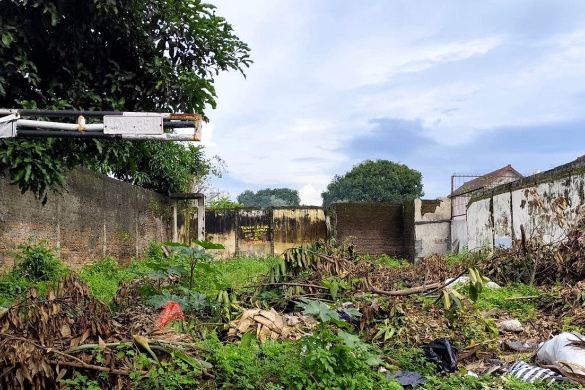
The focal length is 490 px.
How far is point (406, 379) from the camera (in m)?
3.744
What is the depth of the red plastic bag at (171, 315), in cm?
441.8
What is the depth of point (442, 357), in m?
4.203
